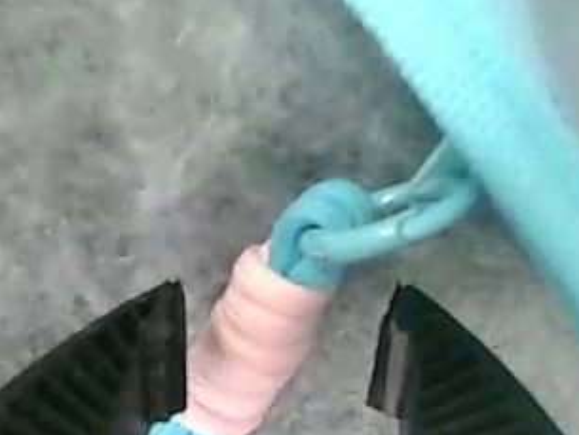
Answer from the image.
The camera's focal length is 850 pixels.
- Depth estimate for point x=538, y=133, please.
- ~5.0 inches
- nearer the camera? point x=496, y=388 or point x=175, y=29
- point x=496, y=388
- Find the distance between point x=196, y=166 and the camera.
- ~5.8 inches
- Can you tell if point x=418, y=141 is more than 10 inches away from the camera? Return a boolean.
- false
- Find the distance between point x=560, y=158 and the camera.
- ~5.1 inches
